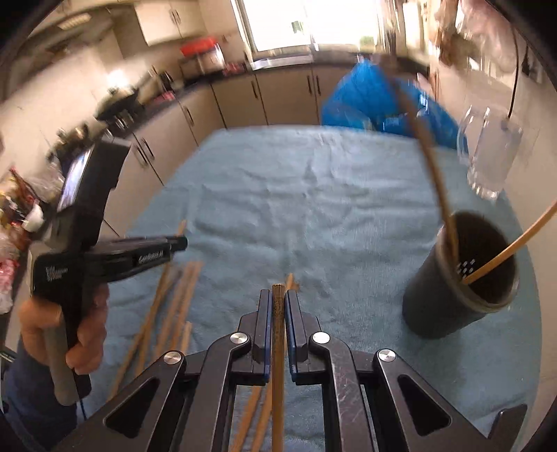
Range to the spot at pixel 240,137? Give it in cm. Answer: About 45.2 cm.
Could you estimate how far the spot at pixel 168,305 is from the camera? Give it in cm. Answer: About 22.5 cm.
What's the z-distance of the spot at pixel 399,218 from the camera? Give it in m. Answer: About 0.240 m.
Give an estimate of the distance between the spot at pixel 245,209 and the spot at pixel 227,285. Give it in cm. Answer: About 11.7 cm.
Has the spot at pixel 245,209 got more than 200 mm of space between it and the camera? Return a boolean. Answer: True
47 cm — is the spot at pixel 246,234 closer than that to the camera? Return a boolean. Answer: True
